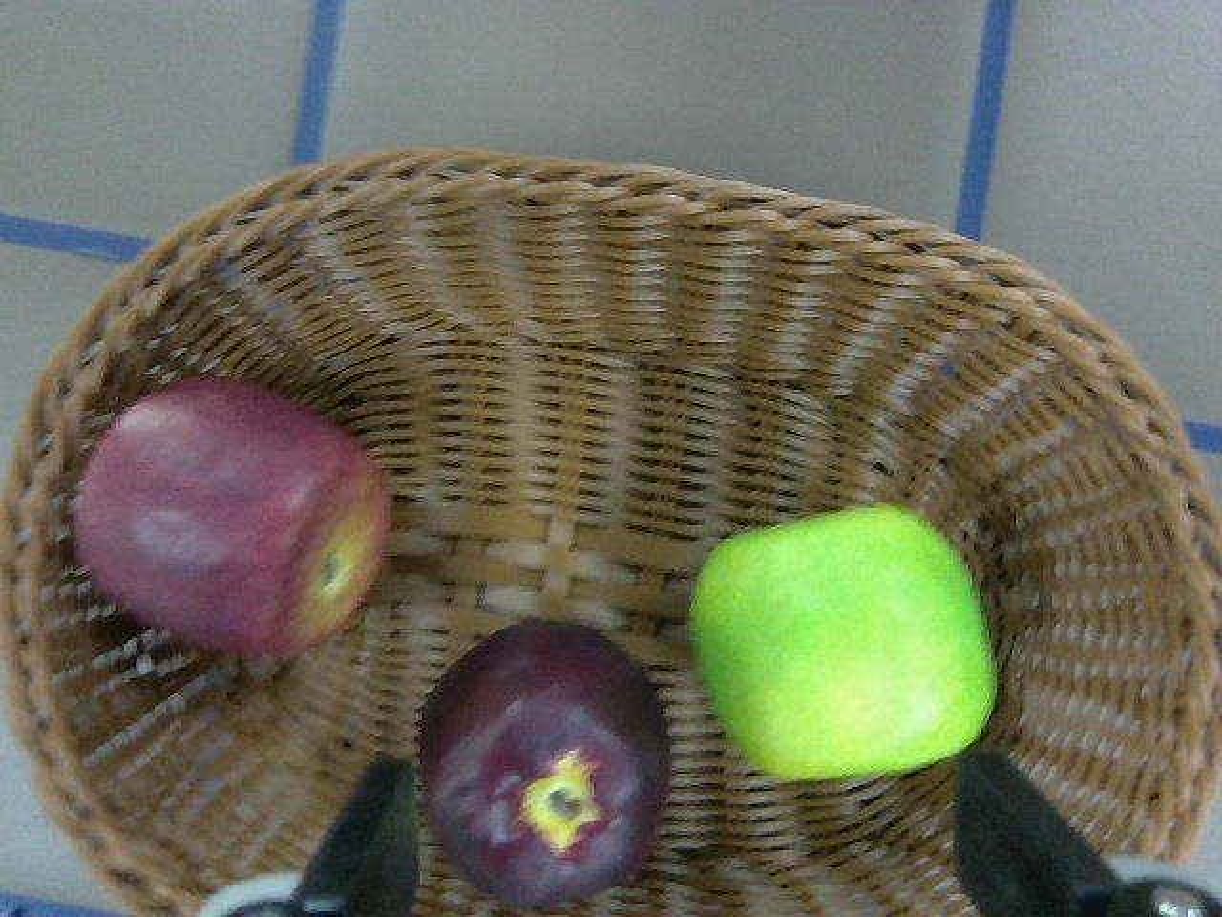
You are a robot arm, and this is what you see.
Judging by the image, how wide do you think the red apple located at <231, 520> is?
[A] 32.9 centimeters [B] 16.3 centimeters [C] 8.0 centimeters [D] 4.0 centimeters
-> [C]
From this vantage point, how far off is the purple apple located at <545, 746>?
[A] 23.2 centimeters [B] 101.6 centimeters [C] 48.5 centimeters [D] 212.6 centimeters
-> [A]
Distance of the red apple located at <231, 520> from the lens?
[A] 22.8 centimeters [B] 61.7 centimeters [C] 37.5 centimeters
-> [A]
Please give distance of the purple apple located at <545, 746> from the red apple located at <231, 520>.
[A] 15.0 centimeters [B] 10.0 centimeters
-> [B]
